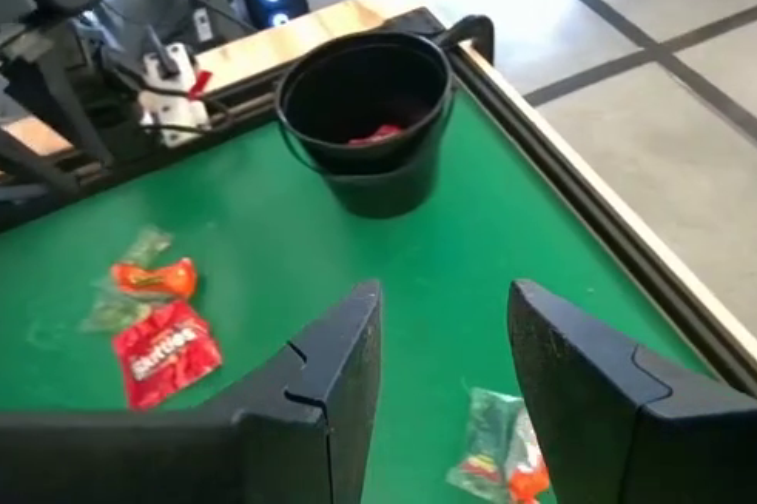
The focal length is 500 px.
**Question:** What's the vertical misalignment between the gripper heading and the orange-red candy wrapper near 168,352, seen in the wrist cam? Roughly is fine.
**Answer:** down by 186 mm

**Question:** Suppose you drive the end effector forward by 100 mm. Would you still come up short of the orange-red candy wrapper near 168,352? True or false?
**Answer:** true

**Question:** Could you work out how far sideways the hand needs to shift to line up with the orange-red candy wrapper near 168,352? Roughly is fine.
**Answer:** left by 210 mm

